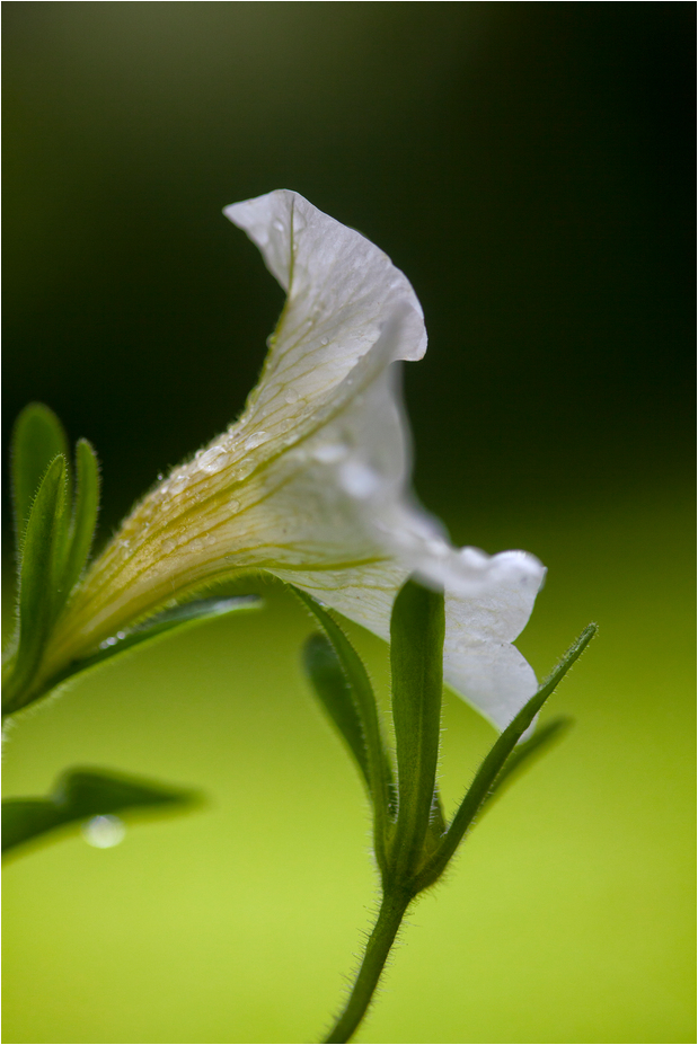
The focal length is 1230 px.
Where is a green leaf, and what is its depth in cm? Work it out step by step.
Pixel: (415, 716)
Endpoints: (411, 874), (420, 585)
Size in pixels = sqrt((420 - 411)^2 + (874 - 585)^2) = 289 px
Real size ≈ 1.9 cm
Distance = focal length * real size / size in pixels = 1230 * 1.9 / 289 = 8.1 cm
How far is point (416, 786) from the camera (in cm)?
8.3
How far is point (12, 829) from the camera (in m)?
0.092
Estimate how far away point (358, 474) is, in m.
0.072
